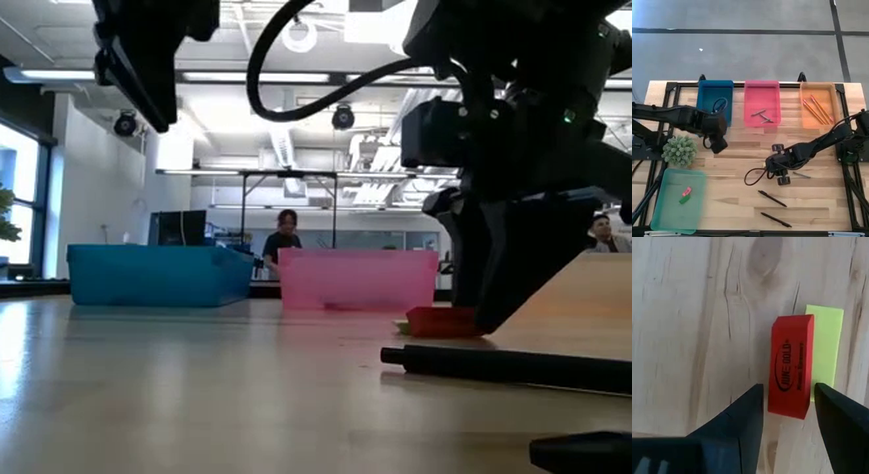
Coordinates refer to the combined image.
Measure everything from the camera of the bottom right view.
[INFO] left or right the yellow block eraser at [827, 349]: right
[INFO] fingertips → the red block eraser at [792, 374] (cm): 1.6
